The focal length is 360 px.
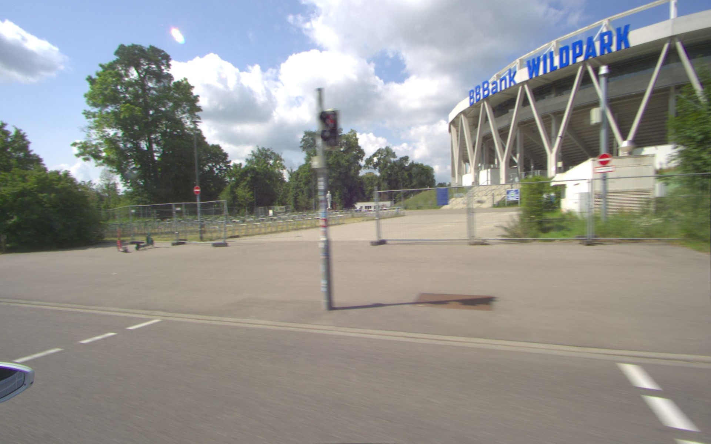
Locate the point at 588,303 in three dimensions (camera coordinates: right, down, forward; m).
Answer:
(3.67, 1.13, 5.74)

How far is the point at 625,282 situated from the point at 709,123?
36.1 feet

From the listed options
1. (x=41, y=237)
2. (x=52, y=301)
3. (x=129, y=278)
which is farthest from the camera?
(x=41, y=237)

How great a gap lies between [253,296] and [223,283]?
5.55 feet

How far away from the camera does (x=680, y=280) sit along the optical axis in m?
6.81

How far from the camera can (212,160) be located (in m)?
75.4

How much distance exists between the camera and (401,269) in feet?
30.2

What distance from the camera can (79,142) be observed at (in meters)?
45.1

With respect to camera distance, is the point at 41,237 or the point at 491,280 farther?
the point at 41,237

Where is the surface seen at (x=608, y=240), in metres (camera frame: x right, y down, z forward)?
(8.18, 0.35, 11.77)

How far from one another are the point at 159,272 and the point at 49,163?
16.8 metres

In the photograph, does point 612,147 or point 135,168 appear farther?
point 612,147

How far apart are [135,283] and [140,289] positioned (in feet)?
2.90

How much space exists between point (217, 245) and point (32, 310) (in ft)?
30.8

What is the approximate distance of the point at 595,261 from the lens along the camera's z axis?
904cm

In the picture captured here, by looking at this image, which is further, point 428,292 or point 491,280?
point 491,280

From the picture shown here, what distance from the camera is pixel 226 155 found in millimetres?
77290

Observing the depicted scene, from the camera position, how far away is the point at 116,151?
134ft

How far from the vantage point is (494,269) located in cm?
867

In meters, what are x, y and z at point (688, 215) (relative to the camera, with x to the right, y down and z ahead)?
(10.46, -0.41, 11.42)

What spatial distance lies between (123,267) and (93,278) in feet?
5.63

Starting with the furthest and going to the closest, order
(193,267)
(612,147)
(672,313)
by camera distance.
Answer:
(612,147) → (193,267) → (672,313)

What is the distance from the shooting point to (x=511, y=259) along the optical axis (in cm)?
984
